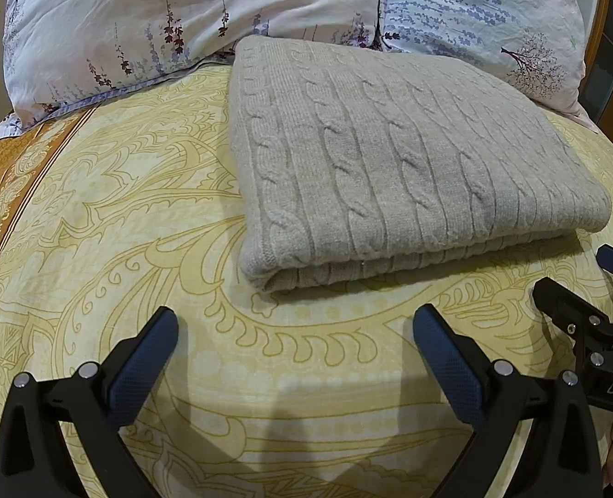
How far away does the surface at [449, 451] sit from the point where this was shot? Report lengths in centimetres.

8.1 centimetres

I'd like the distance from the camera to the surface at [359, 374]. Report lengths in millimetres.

101 millimetres

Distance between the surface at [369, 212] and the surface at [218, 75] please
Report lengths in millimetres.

236 millimetres

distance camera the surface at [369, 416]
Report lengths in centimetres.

9.2 centimetres

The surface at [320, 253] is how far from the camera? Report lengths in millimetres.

95 millimetres

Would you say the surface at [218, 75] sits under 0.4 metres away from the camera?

yes

